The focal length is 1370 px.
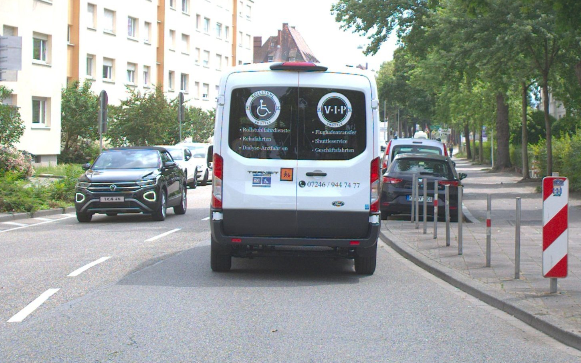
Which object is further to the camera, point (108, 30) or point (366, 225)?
point (108, 30)

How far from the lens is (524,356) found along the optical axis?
34.0 feet

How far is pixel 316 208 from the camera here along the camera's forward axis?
15.2 meters

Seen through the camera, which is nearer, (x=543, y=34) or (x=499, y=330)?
(x=499, y=330)

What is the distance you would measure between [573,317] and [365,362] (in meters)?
2.82

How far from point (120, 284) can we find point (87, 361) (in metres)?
5.44

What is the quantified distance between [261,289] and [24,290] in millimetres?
2507

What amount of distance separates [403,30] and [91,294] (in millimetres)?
59203

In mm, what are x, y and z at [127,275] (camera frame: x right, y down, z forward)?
(-1923, 1093, 16190)

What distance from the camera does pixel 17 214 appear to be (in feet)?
96.0

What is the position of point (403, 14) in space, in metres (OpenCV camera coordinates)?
(6.11, -9.02, 74.33)

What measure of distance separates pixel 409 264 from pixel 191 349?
8413 mm

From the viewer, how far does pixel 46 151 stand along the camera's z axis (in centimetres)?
5954

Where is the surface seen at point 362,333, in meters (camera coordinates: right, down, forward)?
(0.60, 1.26, 11.48)

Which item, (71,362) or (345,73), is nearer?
(71,362)

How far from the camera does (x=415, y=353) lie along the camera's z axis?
10354mm

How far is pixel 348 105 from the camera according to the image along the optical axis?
15.5 meters

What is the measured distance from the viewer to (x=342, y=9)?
71.9 meters

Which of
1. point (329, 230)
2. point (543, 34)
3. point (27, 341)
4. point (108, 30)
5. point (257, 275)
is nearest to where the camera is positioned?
point (27, 341)

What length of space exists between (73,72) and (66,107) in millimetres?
1840

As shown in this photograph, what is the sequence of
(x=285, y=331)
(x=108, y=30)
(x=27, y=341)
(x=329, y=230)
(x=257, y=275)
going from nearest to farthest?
(x=27, y=341)
(x=285, y=331)
(x=329, y=230)
(x=257, y=275)
(x=108, y=30)

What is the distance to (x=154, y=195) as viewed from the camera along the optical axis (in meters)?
28.0

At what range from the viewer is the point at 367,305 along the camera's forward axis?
13.4 m
